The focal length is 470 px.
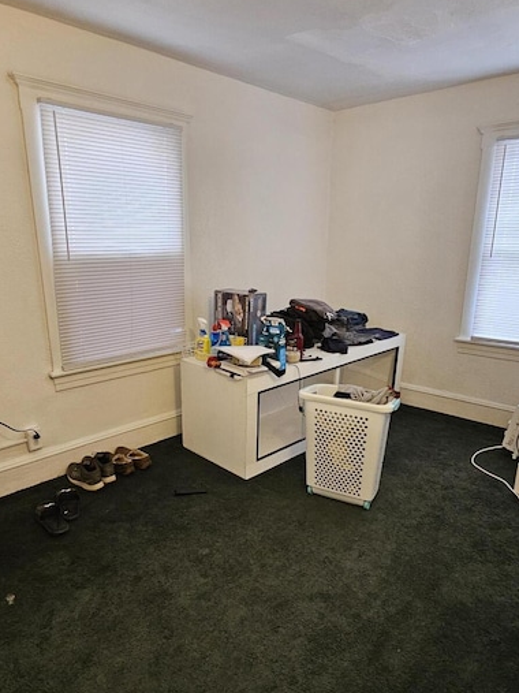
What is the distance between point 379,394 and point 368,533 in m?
0.78

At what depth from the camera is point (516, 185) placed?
342 centimetres

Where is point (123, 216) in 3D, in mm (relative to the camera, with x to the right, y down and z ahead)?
(-824, -770, 2919)

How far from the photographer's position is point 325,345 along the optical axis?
3356 millimetres

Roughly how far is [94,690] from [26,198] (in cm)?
228

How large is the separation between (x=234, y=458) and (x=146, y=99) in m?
2.22

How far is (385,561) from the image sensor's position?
2115 millimetres

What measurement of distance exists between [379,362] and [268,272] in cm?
117

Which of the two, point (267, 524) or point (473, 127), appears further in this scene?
point (473, 127)

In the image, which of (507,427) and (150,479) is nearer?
(150,479)

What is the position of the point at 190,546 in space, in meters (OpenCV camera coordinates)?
(-0.33, 0.96, 2.19)

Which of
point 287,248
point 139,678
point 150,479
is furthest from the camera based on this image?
point 287,248

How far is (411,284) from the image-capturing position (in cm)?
402

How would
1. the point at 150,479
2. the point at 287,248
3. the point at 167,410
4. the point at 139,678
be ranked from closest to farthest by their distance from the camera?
the point at 139,678
the point at 150,479
the point at 167,410
the point at 287,248

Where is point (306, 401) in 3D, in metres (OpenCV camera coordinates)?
(0.26, 0.31, 2.59)

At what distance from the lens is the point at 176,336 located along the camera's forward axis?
132 inches

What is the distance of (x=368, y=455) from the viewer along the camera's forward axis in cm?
244

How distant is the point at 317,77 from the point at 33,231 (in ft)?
7.13

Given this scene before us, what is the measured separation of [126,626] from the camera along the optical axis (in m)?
1.72

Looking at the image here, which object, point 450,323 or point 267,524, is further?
point 450,323

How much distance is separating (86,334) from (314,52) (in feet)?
7.02

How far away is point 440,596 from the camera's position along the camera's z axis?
75.1 inches

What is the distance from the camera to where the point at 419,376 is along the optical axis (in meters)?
4.05
